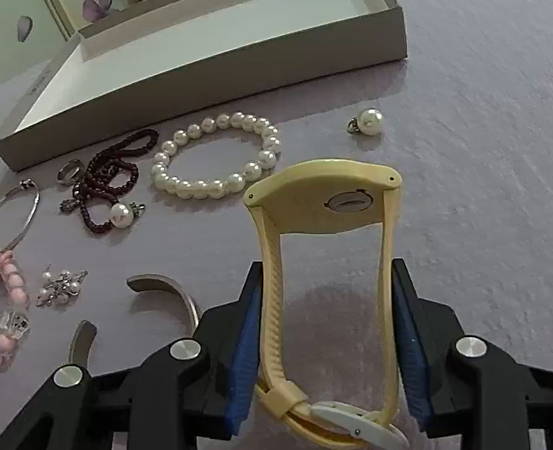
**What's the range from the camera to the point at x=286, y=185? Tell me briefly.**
The point at x=286, y=185 appears at a camera distance of 4.5 inches.

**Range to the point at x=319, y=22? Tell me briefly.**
From where the picture was taken, the point at x=319, y=22 is about 11.1 inches away.

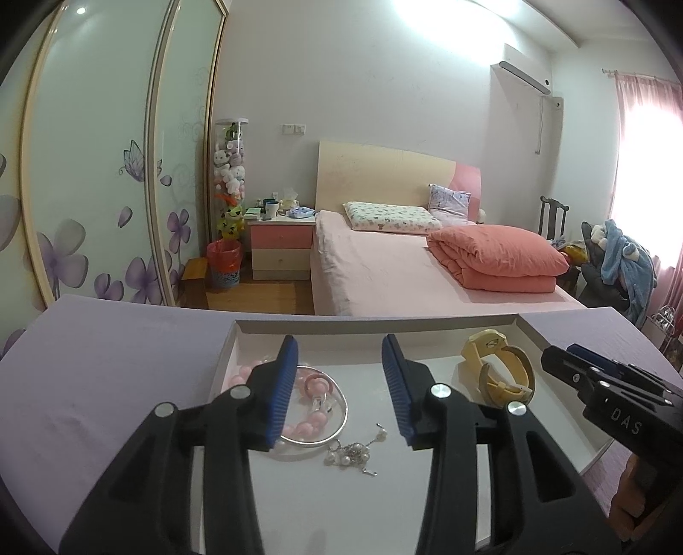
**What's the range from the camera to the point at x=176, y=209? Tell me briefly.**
The point at x=176, y=209 appears at a camera distance of 52.4 inches.

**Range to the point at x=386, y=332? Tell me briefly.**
From where the picture was taken, the point at x=386, y=332 is about 9.8 inches away.

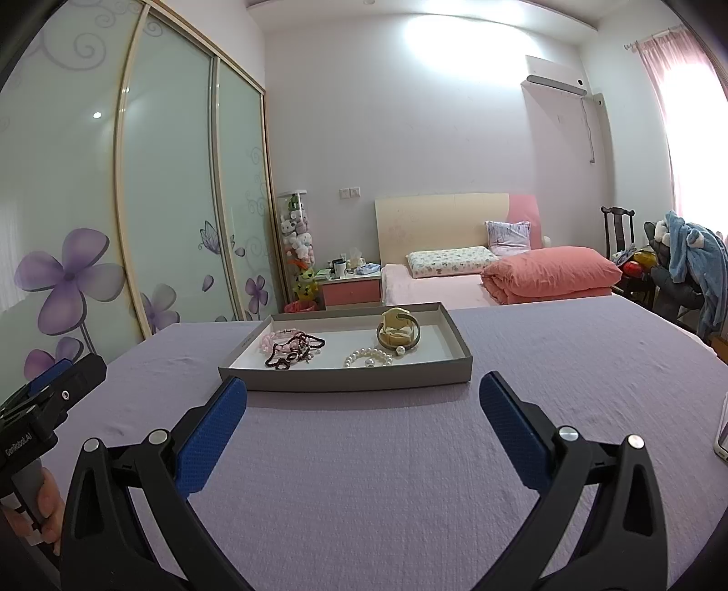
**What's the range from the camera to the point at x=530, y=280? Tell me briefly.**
The point at x=530, y=280 appears at a camera distance of 43.4 inches.

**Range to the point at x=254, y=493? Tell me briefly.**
From where the picture was taken, the point at x=254, y=493 is about 7.2 inches away.

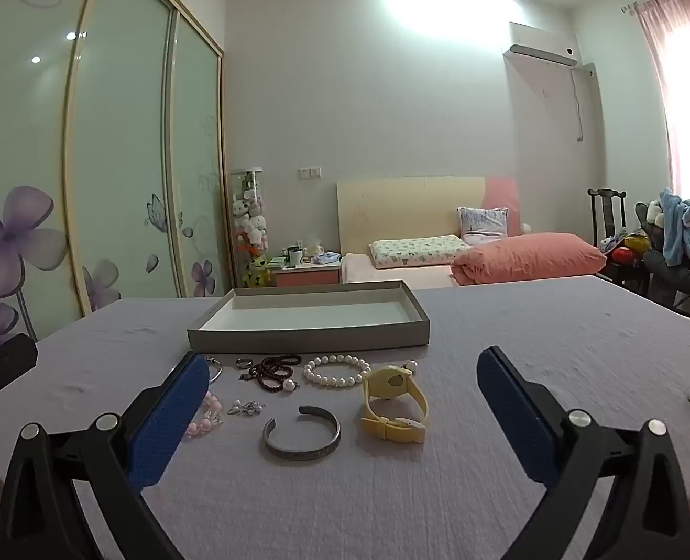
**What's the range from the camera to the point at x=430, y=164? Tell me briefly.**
The point at x=430, y=164 appears at a camera distance of 93.0 inches.

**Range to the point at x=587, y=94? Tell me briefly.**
From where the picture was taken, the point at x=587, y=94 is about 84.6 inches away.

